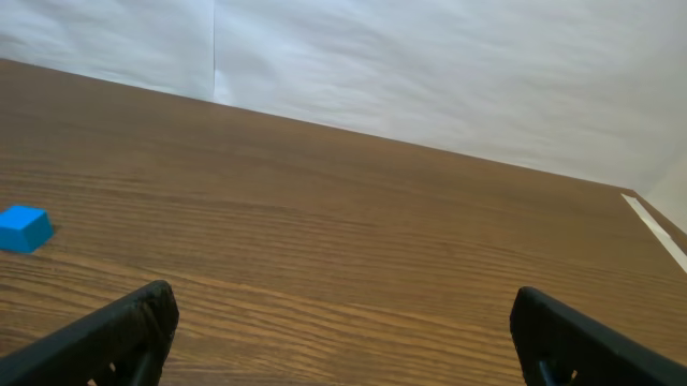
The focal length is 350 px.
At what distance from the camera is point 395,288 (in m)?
0.34

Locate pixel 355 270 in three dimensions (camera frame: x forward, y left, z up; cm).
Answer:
(34.7, -1.4, -7.3)

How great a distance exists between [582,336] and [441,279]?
0.30 m

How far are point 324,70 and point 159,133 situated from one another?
270 millimetres

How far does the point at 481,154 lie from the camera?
64.3 cm

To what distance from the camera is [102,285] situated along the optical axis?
0.902 feet

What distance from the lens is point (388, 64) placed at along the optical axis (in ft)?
1.85

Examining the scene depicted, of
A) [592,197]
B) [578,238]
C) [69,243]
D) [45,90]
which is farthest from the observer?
[592,197]

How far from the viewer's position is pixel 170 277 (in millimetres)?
295

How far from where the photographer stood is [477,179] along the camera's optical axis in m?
0.57

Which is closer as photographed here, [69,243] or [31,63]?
[69,243]

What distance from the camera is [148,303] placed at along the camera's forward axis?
87 mm

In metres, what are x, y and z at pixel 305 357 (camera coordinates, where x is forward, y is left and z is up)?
(0.259, 0.027, -0.119)

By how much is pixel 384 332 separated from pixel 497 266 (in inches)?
7.05

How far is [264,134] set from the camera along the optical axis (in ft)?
1.81

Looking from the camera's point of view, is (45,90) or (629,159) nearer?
(45,90)

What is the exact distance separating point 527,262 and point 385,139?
0.31 metres

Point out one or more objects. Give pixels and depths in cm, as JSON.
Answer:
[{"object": "plain white wall", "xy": [430, 74], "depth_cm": 56.7}]
